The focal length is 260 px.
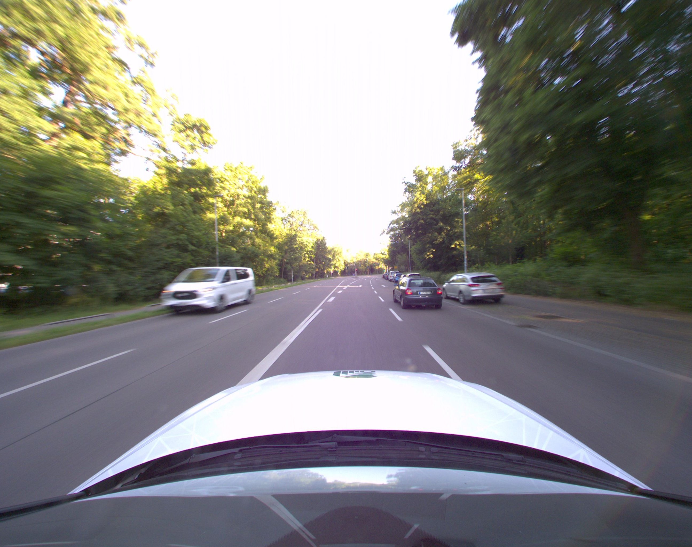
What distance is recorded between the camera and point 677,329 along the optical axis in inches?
232

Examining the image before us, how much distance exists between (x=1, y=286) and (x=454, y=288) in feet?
65.3

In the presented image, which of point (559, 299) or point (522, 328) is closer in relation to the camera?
point (522, 328)

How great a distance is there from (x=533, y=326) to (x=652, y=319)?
3197 millimetres

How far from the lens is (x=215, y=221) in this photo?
90.8ft

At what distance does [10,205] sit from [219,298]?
289 inches

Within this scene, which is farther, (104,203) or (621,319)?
(104,203)

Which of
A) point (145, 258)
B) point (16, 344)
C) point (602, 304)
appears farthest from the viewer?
point (145, 258)

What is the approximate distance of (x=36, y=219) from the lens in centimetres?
981

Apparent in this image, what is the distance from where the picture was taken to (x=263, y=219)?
32.2 meters

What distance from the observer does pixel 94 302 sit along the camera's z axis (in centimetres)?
1286

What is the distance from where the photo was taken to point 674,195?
524 inches

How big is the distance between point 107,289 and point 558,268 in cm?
2254

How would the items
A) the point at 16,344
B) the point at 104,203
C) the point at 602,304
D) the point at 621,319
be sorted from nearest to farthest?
the point at 16,344 → the point at 621,319 → the point at 602,304 → the point at 104,203

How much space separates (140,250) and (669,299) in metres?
24.4

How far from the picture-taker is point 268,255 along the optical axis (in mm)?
37315

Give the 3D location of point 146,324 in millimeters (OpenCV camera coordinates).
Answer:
(-6477, 1631, 8205)

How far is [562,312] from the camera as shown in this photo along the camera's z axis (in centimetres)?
872

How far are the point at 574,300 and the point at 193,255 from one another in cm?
2374

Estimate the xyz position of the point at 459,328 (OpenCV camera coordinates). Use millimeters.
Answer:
(2936, 1508, 7014)

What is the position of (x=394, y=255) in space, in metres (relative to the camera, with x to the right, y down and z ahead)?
(12.52, -4.69, 73.71)

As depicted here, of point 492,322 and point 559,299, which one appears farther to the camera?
point 559,299

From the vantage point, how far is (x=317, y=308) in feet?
37.3
